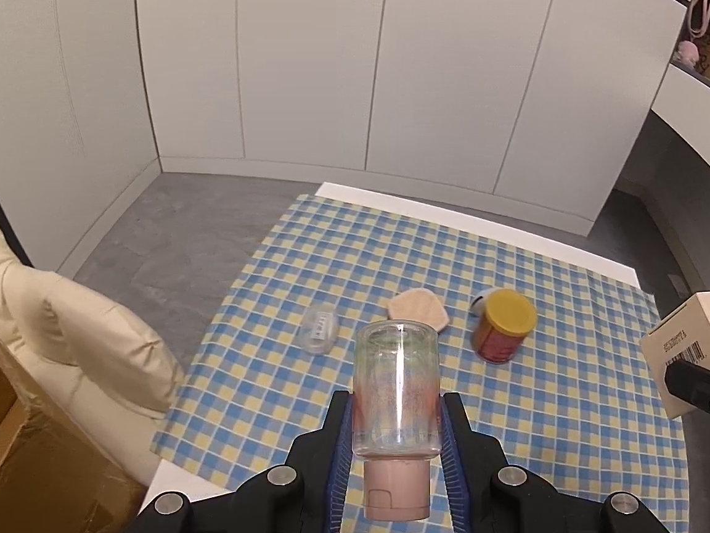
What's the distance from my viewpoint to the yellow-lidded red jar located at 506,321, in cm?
About 36 centimetres.

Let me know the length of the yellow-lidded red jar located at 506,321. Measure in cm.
close to 8 centimetres

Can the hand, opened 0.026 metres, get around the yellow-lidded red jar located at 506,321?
No

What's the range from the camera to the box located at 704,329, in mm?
The depth is 137 millimetres.

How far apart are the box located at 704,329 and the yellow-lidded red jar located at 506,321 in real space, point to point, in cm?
Close to 23 centimetres.

